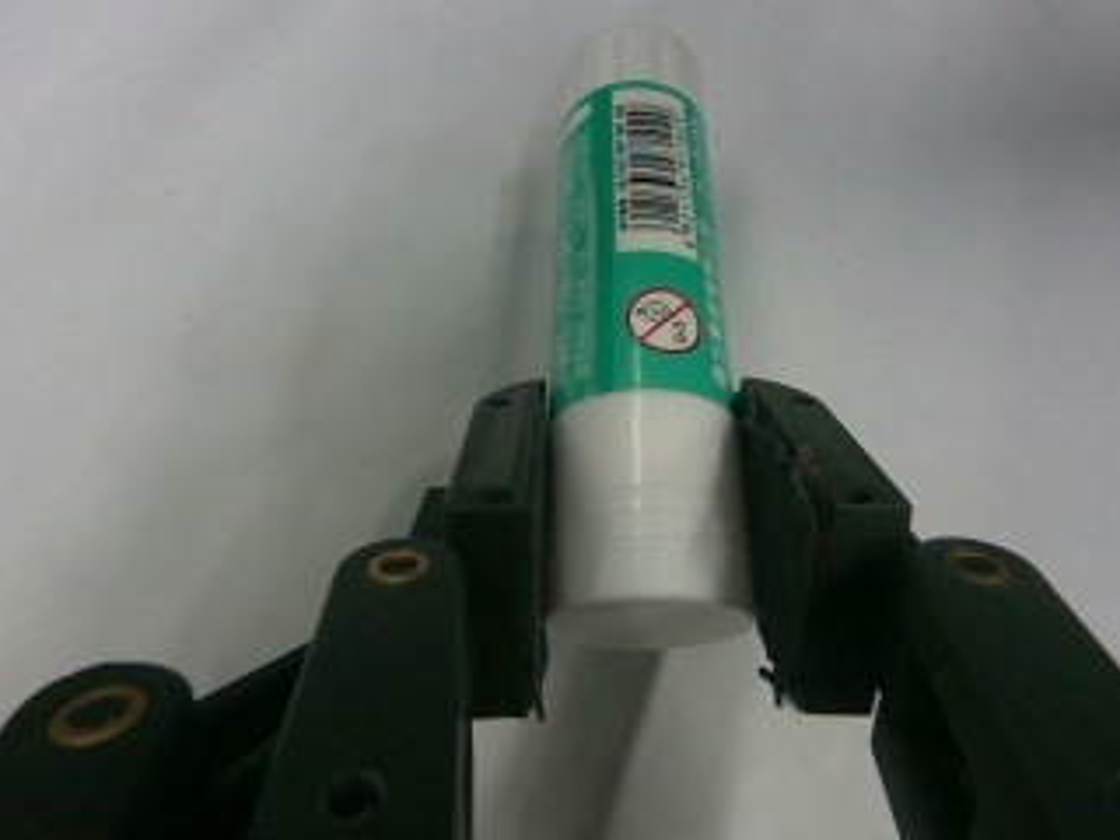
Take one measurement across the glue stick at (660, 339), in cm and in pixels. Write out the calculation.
Actual size ≈ 1.9 cm
Edge pixels: (558, 339), (722, 339)
Size in pixels = 722 - 558 = 164 px
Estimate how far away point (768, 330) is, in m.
0.15
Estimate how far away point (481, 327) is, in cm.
14.6
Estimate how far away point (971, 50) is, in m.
0.20
